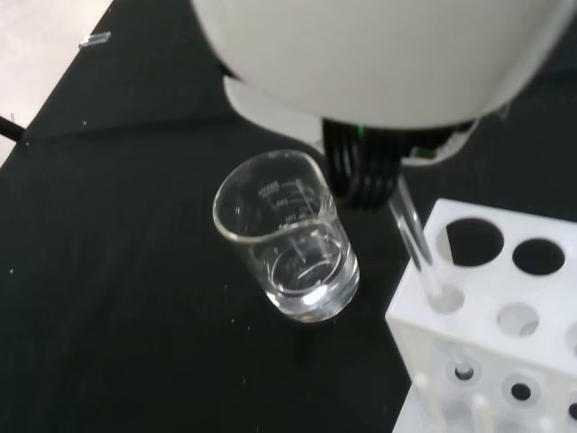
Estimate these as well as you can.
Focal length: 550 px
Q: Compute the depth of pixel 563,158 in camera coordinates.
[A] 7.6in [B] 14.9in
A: [B]
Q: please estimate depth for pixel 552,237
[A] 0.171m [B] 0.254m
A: [B]
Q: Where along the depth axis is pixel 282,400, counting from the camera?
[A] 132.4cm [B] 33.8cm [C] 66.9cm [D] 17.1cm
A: [B]
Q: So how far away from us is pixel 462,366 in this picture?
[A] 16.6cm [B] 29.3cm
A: [B]
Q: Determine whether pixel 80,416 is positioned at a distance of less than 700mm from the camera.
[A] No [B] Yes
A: [B]
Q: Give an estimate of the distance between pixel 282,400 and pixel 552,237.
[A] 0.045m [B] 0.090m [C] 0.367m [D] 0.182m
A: [D]
